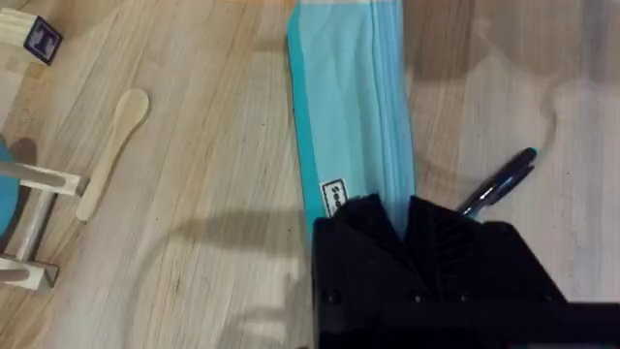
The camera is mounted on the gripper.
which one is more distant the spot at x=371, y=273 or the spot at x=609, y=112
The spot at x=609, y=112.
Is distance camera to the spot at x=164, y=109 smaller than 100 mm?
No.
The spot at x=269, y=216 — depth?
~271 mm.
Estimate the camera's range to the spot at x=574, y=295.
~259 mm.
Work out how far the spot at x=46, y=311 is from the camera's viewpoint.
~256 mm.
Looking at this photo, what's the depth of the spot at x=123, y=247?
~266 mm.
